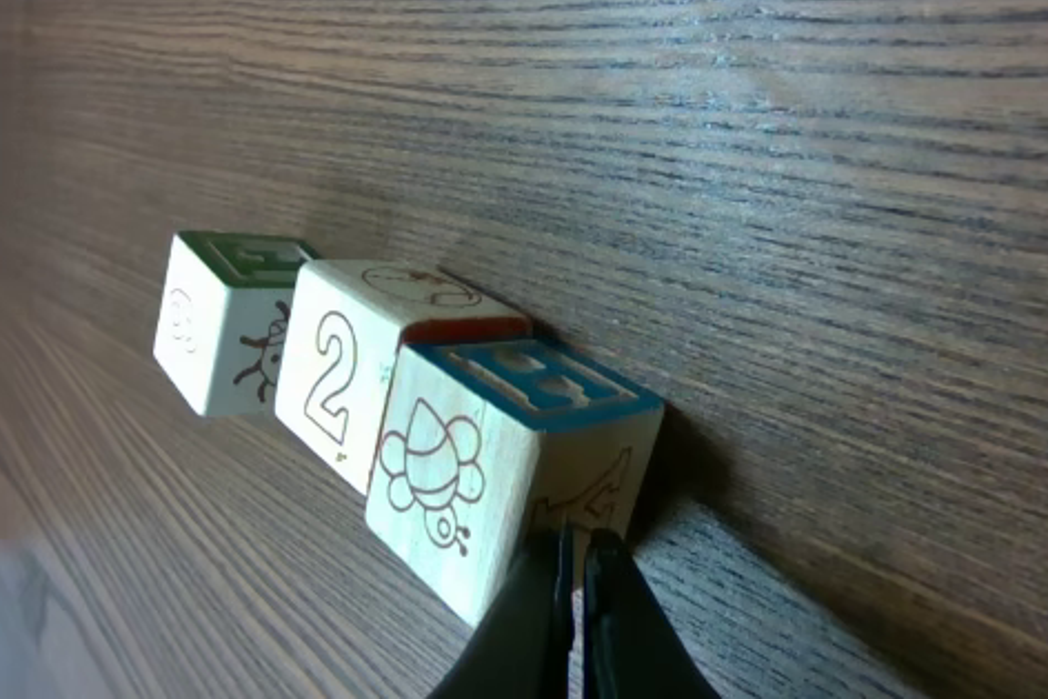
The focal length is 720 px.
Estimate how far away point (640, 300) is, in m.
0.113
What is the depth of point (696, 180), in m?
0.107
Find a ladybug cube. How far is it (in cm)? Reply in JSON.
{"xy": [518, 424], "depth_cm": 9.0}
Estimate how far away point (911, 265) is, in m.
0.088
